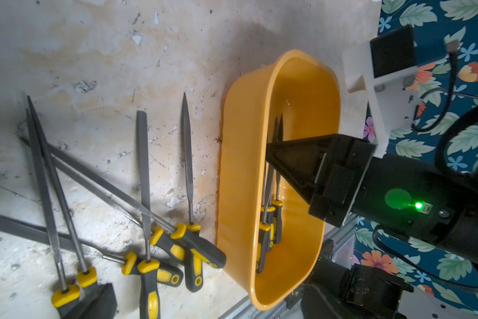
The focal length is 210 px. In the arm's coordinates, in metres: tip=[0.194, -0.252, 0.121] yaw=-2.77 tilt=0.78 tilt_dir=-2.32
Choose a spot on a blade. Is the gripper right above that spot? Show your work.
Blade: at (185, 105)
Where the gripper would land: (123, 222)
Offset right in the picture ~ 0.060 m
Offset up in the picture ~ 0.094 m
Picture right, in the arm's axes = (cos(yaw), sin(yaw)) = (cos(-2.77), sin(-2.77)) = (-0.932, -0.363)
Picture up, in the arm's axes = (-sin(yaw), cos(yaw)) = (0.363, -0.932)
Move = offset right * picture right + offset up * picture up = 0.060 * (-0.932, -0.363) + 0.094 * (0.363, -0.932) = (-0.022, -0.109) m
Goal = tip + move = (0.194, -0.252) + (-0.022, -0.109) = (0.172, -0.361) m
Length of the move = sqrt((-0.022)**2 + (-0.109)**2) = 0.111 m
Lined up (within 0.02 m)? 0.111 >= 0.02, so no
